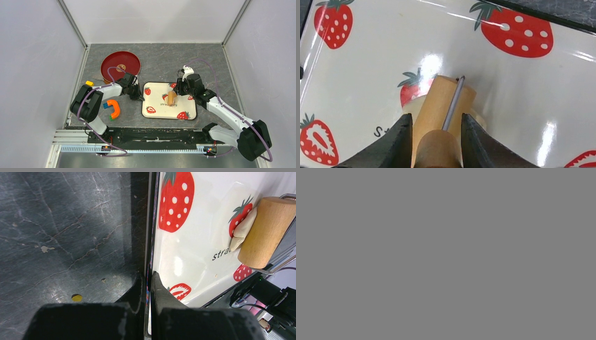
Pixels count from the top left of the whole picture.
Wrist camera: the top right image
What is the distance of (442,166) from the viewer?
0.103m

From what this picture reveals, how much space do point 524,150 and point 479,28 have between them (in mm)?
121

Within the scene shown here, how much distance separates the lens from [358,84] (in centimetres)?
28.9

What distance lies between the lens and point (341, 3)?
0.297 metres

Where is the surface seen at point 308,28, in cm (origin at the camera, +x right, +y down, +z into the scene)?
(-15.8, -6.2, 29.6)

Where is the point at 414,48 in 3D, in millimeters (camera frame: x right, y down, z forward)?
(-34, -36, 273)

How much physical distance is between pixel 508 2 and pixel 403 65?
11.9 cm

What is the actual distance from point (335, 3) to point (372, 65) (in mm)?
86

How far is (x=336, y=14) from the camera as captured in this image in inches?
11.73

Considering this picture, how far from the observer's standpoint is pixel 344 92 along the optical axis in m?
0.292

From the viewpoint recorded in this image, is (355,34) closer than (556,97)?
No

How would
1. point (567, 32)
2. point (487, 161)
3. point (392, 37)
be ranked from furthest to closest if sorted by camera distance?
point (392, 37), point (567, 32), point (487, 161)

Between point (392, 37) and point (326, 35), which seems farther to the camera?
point (326, 35)

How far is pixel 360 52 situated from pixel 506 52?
0.507ft

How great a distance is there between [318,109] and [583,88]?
276 millimetres

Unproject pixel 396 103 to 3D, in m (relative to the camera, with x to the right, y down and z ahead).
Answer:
(-0.054, 0.021, 0.277)

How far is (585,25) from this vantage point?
222 mm

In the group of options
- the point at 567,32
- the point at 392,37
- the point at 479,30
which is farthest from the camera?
the point at 392,37

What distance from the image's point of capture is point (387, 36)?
282mm

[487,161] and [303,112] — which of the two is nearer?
[487,161]

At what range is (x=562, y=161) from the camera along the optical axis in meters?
0.236

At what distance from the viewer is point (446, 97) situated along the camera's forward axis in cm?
22.4

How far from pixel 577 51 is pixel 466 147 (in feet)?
0.577
